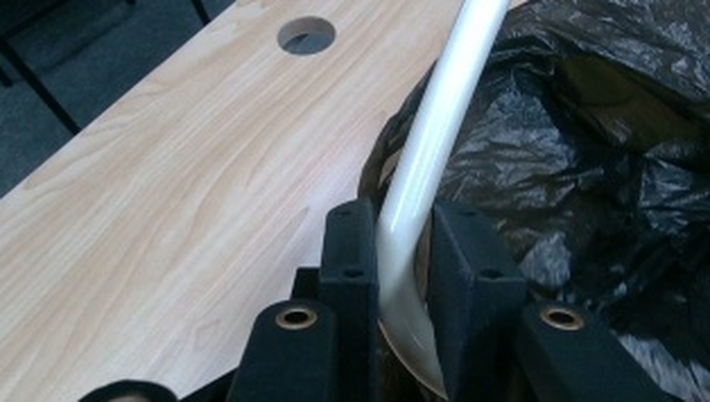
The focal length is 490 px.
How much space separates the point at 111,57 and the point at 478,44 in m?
1.477

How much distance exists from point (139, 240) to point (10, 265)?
0.084m

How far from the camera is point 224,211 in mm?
329

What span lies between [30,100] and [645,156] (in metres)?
1.480

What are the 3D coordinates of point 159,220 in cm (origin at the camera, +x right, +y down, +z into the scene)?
(-13.1, 1.3, 32.7)

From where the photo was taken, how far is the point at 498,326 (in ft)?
0.252

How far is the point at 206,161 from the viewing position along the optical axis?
0.352 meters

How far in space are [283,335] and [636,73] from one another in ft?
0.528

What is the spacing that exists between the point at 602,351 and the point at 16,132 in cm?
146.7

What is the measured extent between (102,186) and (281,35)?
0.196 m

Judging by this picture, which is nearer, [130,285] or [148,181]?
[130,285]

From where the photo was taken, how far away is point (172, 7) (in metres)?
1.459

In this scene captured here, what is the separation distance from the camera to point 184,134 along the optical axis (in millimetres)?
368

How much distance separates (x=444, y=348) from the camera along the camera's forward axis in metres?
0.088

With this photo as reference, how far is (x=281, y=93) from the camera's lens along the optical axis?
0.386 metres

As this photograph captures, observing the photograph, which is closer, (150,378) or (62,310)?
(150,378)

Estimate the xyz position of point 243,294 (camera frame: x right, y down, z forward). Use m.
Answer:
(-0.068, 0.057, 0.294)

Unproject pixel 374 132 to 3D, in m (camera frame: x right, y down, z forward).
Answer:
(0.014, -0.050, 0.360)

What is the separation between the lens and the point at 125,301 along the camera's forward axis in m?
0.296

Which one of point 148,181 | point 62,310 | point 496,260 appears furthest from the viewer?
point 148,181

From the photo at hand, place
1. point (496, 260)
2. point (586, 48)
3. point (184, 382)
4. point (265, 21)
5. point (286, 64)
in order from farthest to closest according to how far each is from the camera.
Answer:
1. point (265, 21)
2. point (286, 64)
3. point (184, 382)
4. point (586, 48)
5. point (496, 260)

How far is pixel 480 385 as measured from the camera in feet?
0.262

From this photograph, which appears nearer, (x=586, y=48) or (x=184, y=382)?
(x=586, y=48)
